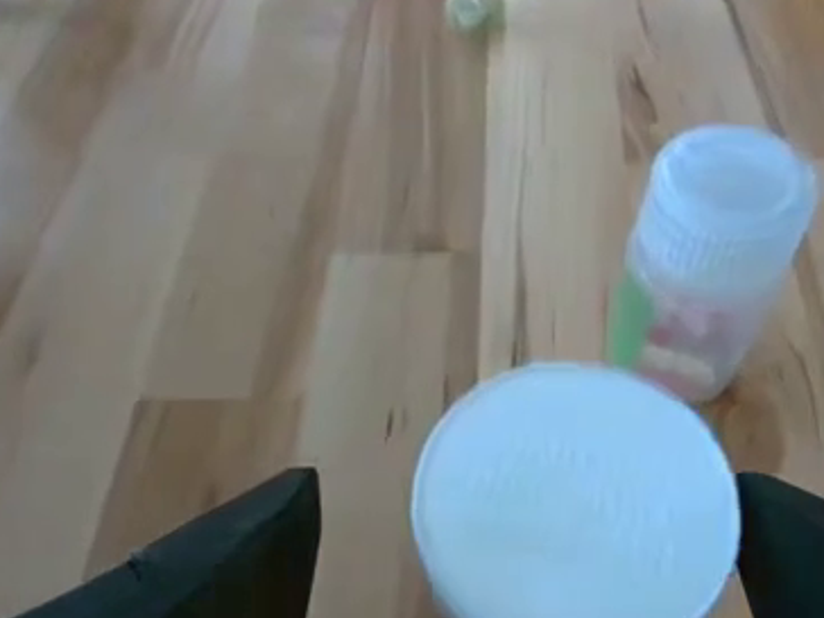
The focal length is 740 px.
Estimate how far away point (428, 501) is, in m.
0.102
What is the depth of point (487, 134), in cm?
23.7
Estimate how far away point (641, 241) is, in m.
0.151
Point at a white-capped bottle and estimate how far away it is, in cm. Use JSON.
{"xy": [727, 207], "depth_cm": 13.6}
